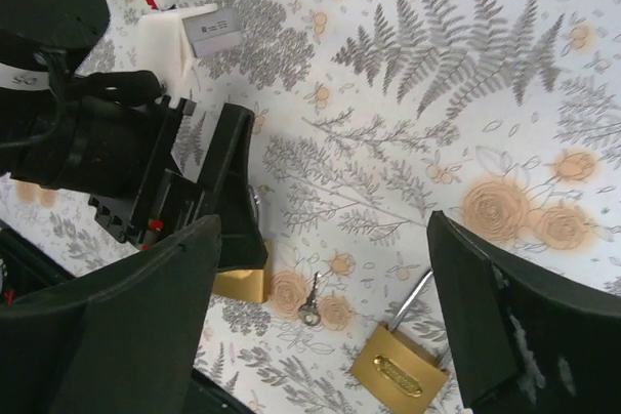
Measured from the fingertips, the small key is 0.19m away.
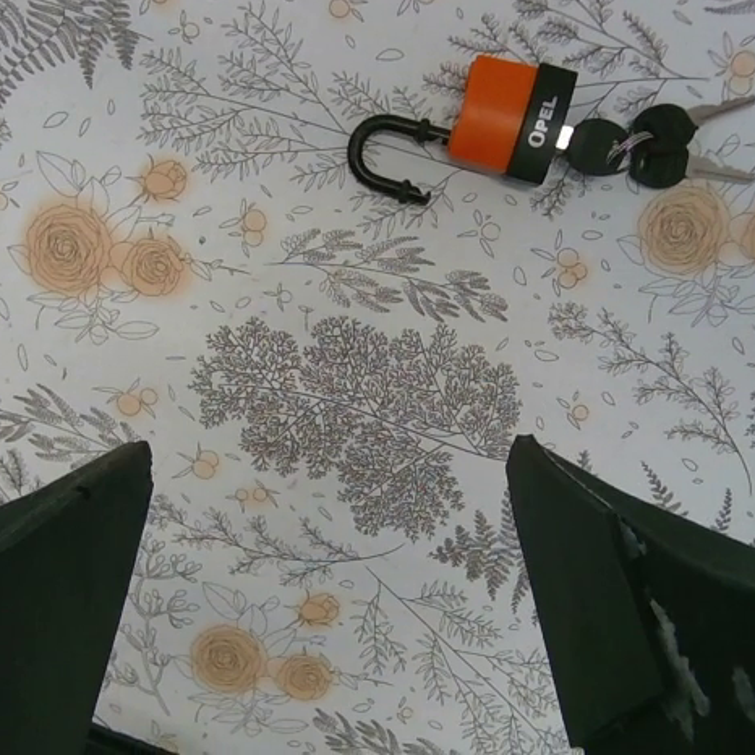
Measured from the fingertips, the key near (597, 138) is 0.19m away.
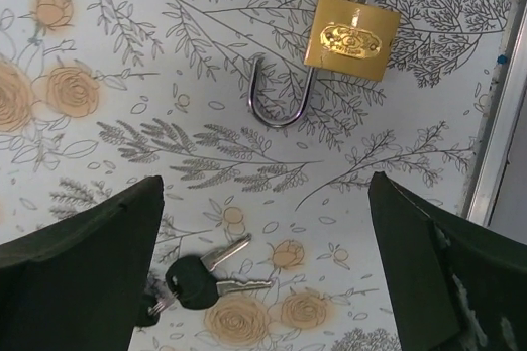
Measured from the fingertips, the small padlock is 0.08m away.
